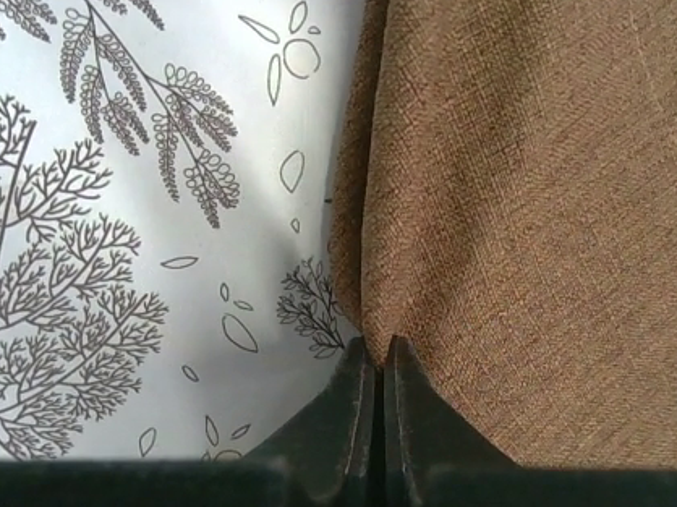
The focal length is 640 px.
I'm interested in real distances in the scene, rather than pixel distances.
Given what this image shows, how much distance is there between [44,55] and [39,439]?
3.17 inches

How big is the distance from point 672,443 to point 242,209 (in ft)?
0.448

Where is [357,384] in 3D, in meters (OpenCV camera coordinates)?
(0.003, 0.023, 0.110)

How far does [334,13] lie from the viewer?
0.458 feet

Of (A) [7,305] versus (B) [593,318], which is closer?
(A) [7,305]

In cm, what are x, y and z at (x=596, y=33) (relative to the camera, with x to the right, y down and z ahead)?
(6.1, -5.2, 14.7)

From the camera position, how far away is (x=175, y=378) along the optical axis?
14.6 centimetres

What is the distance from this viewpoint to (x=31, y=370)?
139 mm

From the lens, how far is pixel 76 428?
143 millimetres

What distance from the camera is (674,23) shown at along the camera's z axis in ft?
0.498

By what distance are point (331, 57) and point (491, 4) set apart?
0.038 metres

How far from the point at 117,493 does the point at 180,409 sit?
0.387 ft

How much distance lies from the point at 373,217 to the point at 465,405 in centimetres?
5.5

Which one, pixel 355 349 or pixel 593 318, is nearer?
pixel 355 349

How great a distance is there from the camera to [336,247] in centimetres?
14.5

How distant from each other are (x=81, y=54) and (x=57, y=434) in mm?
81

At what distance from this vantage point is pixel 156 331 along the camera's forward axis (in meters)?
0.143

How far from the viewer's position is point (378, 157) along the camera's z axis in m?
0.138

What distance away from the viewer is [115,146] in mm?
135

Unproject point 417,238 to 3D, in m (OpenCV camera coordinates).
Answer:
(0.018, -0.003, 0.145)
